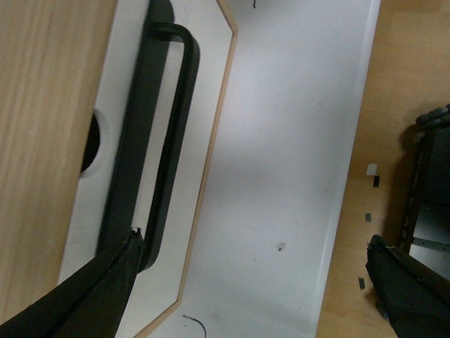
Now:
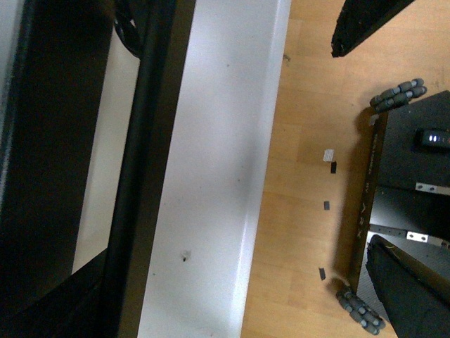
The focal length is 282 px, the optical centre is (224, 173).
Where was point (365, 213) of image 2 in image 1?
[409, 227]
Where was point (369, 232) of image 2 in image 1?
[412, 245]
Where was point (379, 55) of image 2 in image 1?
[426, 75]
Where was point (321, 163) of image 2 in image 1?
[364, 176]
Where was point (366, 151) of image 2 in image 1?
[410, 167]
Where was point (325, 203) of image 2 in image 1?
[367, 215]
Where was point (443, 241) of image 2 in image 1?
out of view
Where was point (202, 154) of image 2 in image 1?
[298, 170]
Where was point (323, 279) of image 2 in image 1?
[362, 288]
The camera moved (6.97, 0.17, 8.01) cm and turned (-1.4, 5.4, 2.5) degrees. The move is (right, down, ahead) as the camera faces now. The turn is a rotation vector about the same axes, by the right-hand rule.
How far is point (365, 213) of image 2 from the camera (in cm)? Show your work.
Match in image 1: (409, 227)
Lens distortion: small
With the camera's turn undone = (409, 227) rotated by (1.4, -5.4, -2.5) degrees = (374, 210)
Disparity in x = 374 - 365 = 9 px, too small to triangulate
Depth ≈ 82.5 cm
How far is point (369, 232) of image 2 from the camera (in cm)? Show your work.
Match in image 1: (412, 245)
Lens distortion: small
With the camera's turn undone = (412, 245) rotated by (1.4, -5.4, -2.5) degrees = (377, 227)
Disparity in x = 377 - 369 = 8 px, too small to triangulate
Depth ≈ 77.0 cm
